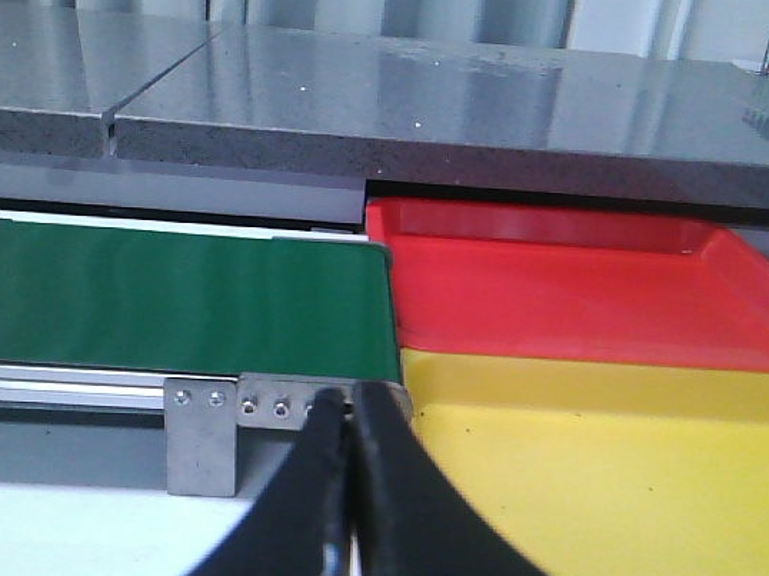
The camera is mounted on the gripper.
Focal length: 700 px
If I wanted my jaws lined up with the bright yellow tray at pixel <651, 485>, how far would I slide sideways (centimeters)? Right by 15.5 cm.
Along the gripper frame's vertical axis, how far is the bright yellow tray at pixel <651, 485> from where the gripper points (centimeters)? Down by 17.6 cm.
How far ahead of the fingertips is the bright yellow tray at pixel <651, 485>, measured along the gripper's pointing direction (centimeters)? About 20.8 cm.
